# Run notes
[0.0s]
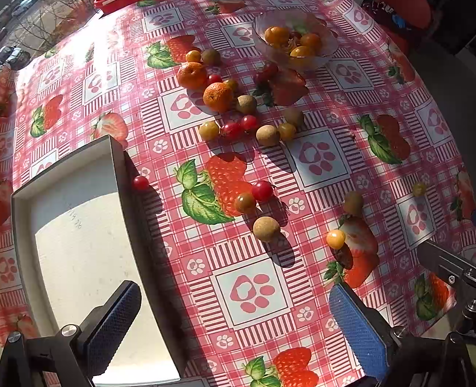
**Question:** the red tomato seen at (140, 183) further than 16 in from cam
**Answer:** No.

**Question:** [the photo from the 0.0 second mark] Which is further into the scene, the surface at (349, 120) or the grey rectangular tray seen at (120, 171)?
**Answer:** The surface at (349, 120).

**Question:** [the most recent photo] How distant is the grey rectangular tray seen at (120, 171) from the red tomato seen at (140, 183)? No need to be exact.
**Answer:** Roughly 1 in.

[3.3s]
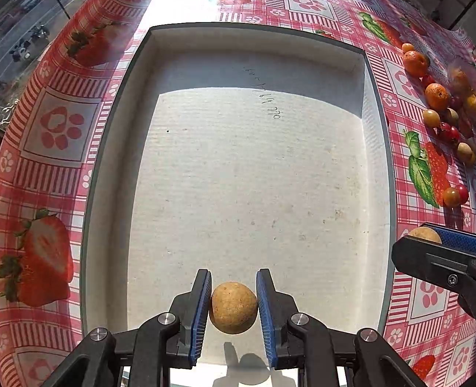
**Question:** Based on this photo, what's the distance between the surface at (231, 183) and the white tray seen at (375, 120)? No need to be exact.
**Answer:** Roughly 5 in.

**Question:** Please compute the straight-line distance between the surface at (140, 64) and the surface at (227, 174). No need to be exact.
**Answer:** Roughly 5 in.

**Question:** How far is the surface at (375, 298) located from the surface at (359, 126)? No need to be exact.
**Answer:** Roughly 6 in.

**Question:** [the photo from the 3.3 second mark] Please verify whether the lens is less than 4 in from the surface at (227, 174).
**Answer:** No.

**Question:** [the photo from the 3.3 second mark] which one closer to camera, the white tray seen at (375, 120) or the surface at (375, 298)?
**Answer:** The surface at (375, 298).

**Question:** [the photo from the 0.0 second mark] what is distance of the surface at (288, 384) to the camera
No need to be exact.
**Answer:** Roughly 8 in.

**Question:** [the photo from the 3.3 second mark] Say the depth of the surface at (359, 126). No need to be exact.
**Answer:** Roughly 7 in.

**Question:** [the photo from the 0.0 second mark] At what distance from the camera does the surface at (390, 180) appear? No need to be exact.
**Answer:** Roughly 10 in.

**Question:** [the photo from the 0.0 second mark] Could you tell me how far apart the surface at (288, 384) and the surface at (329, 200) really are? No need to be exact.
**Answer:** Roughly 9 in.

